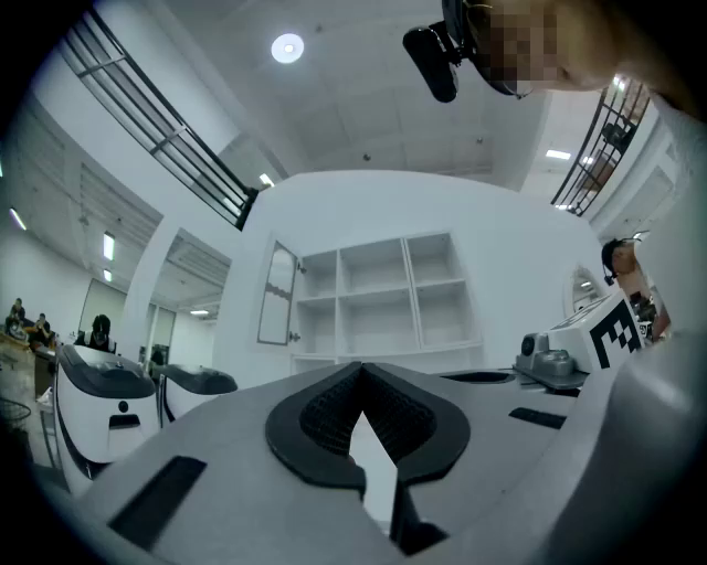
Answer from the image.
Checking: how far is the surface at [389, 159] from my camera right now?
Somewhere near 3.79 m.

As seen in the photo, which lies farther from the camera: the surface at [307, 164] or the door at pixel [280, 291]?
The surface at [307, 164] is farther.

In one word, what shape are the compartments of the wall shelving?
rectangular

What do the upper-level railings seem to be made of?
dark metal

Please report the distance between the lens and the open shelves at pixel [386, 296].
About 0.92 m.

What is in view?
gripper, shelves, railings, ceiling lights, people, black-and-white marker

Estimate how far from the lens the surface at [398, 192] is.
It's about 1.44 m away.

